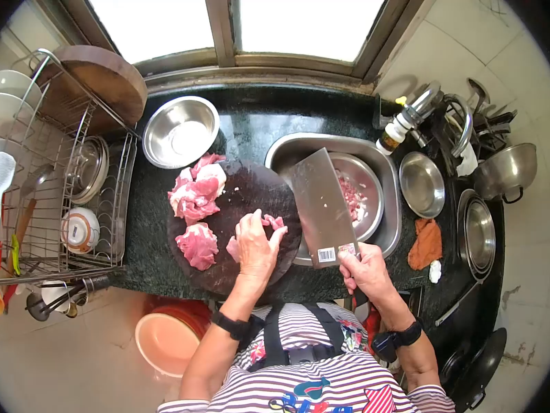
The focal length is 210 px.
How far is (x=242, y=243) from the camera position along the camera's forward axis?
37.7cm

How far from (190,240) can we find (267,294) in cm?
22.4

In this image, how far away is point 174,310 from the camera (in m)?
0.89

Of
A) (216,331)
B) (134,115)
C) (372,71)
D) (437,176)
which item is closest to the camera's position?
(216,331)

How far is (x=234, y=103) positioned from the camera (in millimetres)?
543

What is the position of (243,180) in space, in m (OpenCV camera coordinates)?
(-0.072, -0.060, 0.479)

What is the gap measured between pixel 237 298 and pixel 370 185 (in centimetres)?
62.0

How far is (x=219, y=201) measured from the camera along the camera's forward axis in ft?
1.53

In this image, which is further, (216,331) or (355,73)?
(355,73)

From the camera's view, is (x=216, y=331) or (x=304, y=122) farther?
(x=304, y=122)

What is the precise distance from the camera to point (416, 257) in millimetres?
503

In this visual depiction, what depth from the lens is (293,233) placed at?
466 mm

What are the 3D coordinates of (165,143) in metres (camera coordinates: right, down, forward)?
(-0.298, -0.177, 0.510)

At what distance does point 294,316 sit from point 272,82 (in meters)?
0.56

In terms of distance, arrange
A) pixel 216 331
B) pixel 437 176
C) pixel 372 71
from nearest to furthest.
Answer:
pixel 216 331 < pixel 372 71 < pixel 437 176

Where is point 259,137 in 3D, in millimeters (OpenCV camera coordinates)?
(-41, -185, 542)

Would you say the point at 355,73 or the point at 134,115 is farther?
the point at 355,73

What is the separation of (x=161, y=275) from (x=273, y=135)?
470 mm

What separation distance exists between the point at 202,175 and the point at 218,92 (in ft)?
0.83

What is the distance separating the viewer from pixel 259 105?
21.56 inches

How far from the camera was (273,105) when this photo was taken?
21.49 inches

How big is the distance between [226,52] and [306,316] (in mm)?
619

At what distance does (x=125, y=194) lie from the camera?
1.511ft
